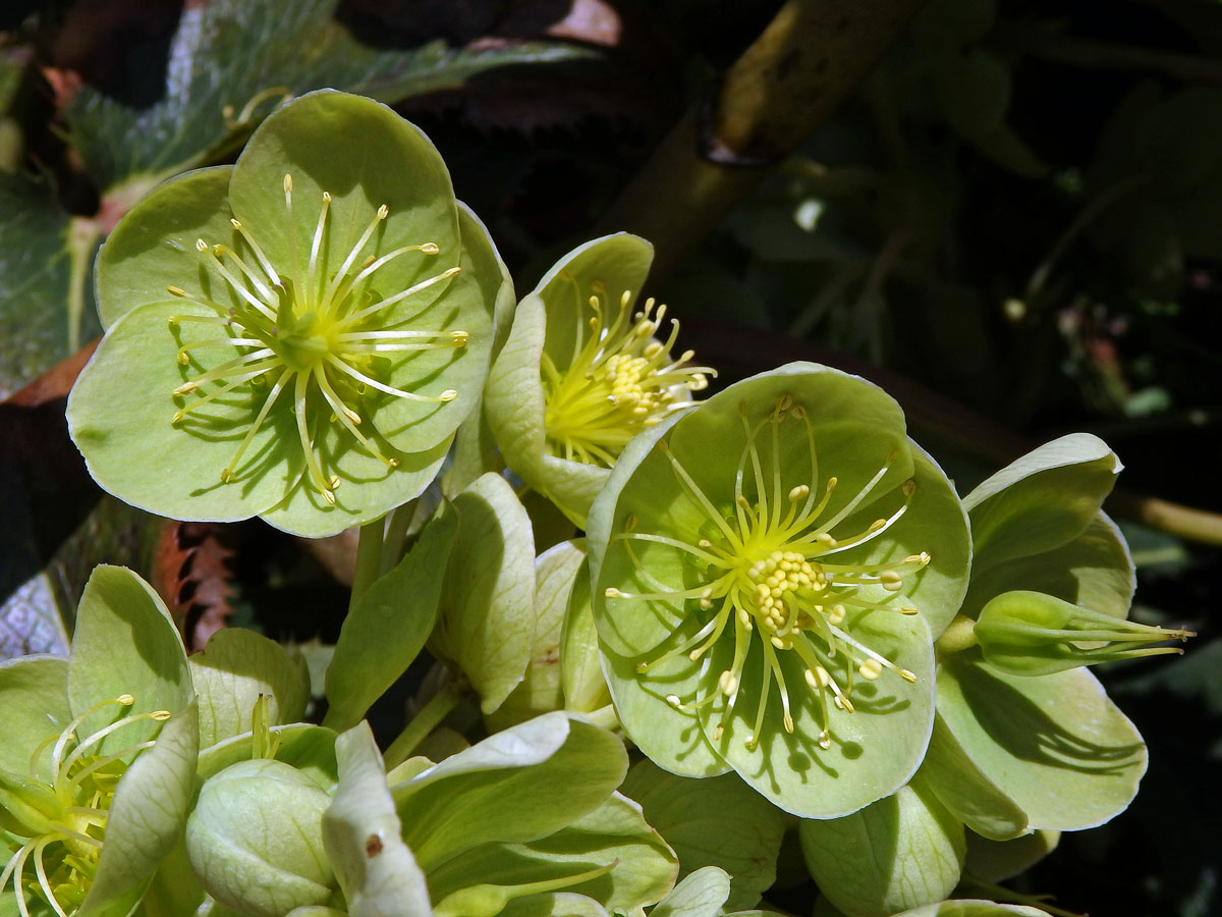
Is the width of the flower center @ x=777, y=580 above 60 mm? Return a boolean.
False
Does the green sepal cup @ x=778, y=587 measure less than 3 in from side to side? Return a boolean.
True
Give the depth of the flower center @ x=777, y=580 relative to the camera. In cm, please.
In camera coordinates, the flower center @ x=777, y=580 has a depth of 21.3 cm.
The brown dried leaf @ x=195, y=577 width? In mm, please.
The brown dried leaf @ x=195, y=577 is roughly 10 mm across.
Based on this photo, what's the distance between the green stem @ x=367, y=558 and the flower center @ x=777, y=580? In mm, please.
The Euclidean distance from the green stem @ x=367, y=558 to the flower center @ x=777, y=580 measures 47 mm.
